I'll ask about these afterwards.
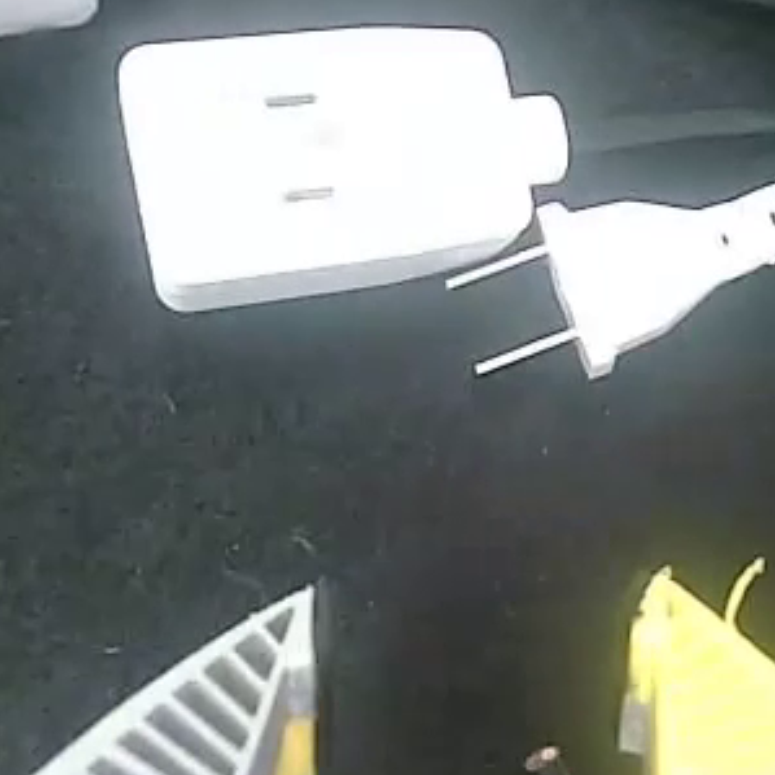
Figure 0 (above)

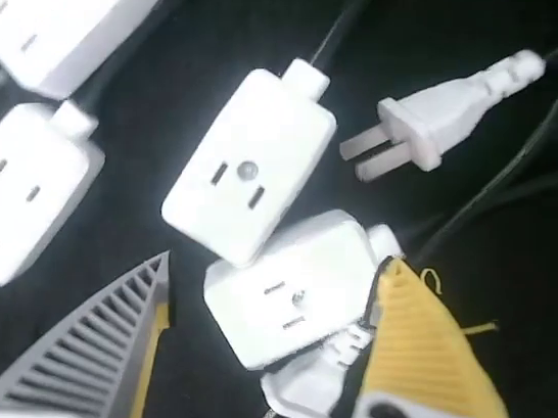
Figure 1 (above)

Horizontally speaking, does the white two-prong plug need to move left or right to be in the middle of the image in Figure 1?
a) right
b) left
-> b
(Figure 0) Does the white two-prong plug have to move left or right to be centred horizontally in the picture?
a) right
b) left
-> b
